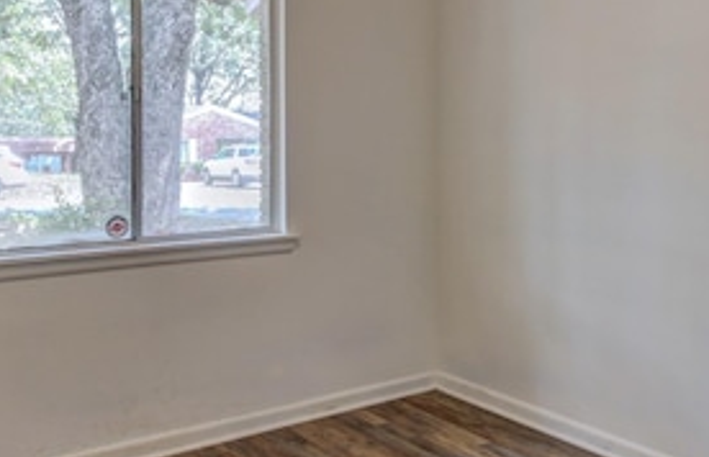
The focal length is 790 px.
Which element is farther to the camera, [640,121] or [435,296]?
[435,296]

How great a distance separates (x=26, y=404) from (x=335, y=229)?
1412 mm

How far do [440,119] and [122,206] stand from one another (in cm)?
159

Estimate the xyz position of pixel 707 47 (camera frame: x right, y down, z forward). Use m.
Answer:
(1.23, -0.63, 2.66)

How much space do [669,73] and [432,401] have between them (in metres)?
1.85

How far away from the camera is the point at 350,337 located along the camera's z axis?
366cm

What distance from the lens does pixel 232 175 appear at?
333cm

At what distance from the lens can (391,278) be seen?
3772mm

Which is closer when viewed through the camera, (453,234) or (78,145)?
(78,145)

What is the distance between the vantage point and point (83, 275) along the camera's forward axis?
2.93 m

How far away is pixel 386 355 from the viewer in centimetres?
380

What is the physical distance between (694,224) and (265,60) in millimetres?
1837

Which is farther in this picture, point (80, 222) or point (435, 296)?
point (435, 296)

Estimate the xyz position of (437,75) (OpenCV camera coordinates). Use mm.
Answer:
(410, -757, 3790)

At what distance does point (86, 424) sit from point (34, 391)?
0.24 metres

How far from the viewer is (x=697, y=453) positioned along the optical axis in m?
2.82

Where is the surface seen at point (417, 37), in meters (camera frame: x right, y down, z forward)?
(0.30, -0.93, 3.72)

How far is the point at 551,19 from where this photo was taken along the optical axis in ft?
10.5

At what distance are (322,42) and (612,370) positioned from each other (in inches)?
71.3

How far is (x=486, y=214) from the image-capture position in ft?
11.9

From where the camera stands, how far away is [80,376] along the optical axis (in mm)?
2957
